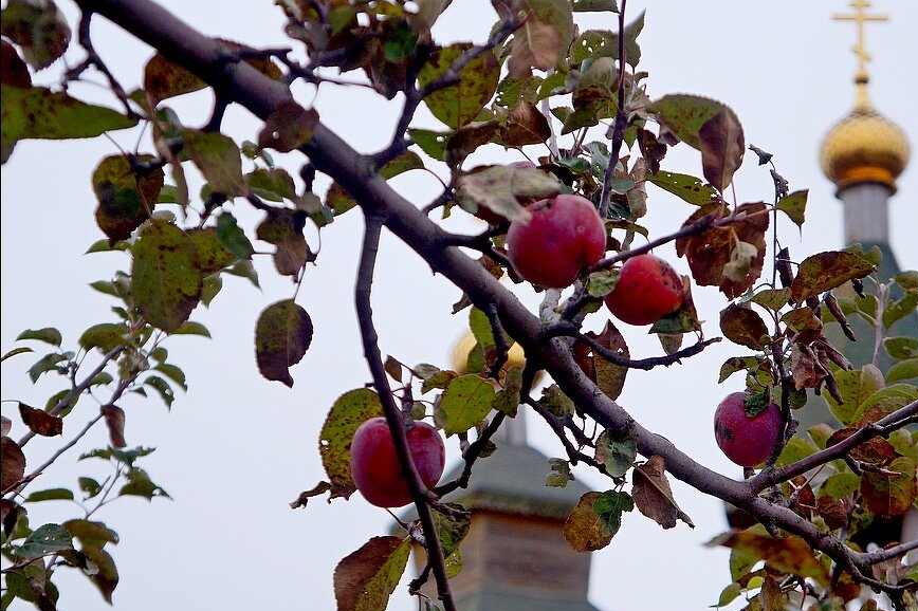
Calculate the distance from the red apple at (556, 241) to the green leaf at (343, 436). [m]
0.196 m
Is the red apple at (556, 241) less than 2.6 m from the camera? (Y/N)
Y
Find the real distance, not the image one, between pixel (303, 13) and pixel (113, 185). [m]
0.162 m
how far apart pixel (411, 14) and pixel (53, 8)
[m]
0.211 m
